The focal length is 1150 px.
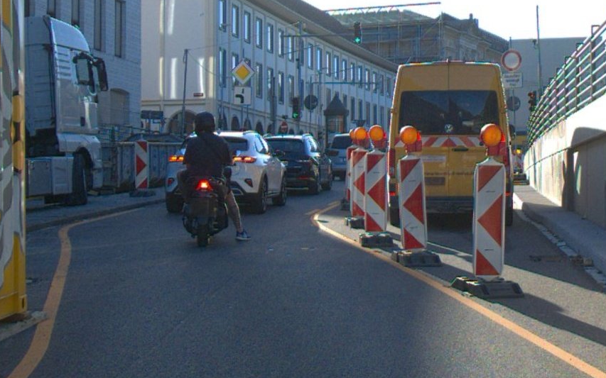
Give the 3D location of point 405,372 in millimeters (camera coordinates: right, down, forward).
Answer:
(651, 1115, 7332)

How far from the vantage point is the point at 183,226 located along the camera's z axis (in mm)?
18190

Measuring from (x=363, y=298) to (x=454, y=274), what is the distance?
82.2 inches

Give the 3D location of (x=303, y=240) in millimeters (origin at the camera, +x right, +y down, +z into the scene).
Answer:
(15, 676, 15900)

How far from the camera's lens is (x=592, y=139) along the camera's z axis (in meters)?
16.8

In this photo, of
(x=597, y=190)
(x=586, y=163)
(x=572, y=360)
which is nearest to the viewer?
(x=572, y=360)

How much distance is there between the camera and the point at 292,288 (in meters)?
11.1

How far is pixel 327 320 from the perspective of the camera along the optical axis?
9.26 m

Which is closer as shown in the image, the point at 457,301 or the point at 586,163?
the point at 457,301

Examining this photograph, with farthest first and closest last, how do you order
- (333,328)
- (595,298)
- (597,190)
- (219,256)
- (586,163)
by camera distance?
(586,163) > (597,190) > (219,256) > (595,298) > (333,328)

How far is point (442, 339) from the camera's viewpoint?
846 centimetres

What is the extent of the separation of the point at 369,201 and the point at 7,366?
1166 centimetres

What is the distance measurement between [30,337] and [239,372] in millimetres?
2018

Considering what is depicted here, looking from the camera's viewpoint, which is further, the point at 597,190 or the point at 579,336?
the point at 597,190

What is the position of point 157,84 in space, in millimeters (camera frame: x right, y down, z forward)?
(-8629, -5967, 68334)

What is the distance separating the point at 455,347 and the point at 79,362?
2.57 metres

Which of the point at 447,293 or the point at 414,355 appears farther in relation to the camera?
the point at 447,293

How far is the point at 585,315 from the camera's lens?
9.45 m

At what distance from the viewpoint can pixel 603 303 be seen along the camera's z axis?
10.1 metres

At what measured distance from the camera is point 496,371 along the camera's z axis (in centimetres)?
736

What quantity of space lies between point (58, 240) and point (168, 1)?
5381 cm

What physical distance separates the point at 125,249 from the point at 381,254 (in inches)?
130

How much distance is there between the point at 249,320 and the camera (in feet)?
30.1
